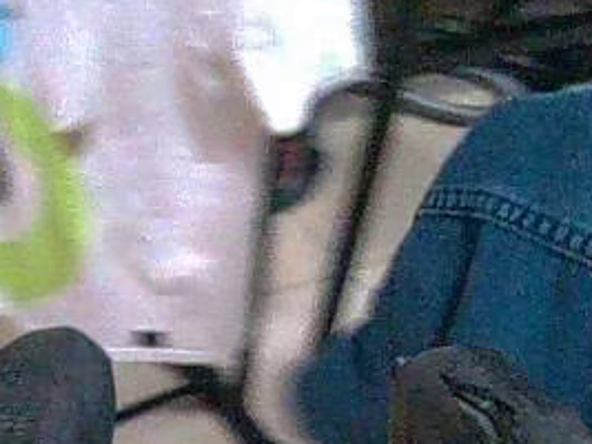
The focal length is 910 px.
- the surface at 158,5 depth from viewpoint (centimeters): 69.5
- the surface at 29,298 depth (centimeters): 90.9
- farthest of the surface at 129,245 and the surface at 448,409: surface at 129,245
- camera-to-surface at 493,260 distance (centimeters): 40.3
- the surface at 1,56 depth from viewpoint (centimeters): 72.8
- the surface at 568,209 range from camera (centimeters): 38.5
